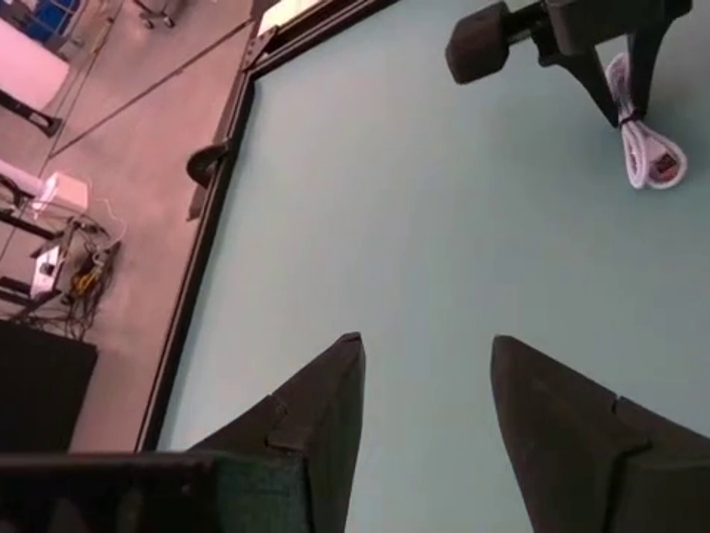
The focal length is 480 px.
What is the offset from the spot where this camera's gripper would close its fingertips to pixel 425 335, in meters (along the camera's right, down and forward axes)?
(0.035, 0.031, 0.245)

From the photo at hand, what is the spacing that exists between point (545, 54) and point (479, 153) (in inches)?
4.26

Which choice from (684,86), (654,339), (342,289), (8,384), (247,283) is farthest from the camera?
(8,384)

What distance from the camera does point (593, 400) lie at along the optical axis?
0.231 ft

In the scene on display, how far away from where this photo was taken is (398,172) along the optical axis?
442 mm

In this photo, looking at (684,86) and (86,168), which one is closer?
(684,86)

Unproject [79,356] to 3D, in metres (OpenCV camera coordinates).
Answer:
(-1.256, 0.409, 2.253)

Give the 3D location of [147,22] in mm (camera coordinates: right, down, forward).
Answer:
(-1744, -2051, 4140)

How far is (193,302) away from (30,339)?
6.491 feet

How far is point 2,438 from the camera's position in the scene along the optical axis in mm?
1955

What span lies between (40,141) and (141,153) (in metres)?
2.096

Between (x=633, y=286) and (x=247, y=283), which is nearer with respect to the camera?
(x=633, y=286)

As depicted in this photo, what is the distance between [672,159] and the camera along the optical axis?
0.283m

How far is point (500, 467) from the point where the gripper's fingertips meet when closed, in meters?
0.213

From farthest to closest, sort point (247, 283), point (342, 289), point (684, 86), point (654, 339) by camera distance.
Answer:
1. point (247, 283)
2. point (342, 289)
3. point (684, 86)
4. point (654, 339)

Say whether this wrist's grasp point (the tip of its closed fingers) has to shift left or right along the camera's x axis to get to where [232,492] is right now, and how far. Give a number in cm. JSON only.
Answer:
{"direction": "left", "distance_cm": 2.7}

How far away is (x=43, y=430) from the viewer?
81.35 inches

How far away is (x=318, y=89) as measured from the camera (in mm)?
591

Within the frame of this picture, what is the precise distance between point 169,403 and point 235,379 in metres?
0.105

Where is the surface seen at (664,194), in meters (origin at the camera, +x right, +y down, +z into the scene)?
(0.192, -0.045, 0.284)

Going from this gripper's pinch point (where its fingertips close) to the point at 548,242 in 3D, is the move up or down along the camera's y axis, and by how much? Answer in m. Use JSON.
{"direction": "up", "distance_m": 0.037}

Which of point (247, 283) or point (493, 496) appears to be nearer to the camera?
point (493, 496)

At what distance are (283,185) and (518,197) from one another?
0.949 feet

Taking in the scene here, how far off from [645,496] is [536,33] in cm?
29.7

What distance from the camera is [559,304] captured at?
0.299 m

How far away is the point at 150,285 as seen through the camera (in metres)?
2.325

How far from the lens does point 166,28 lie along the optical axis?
3873 millimetres
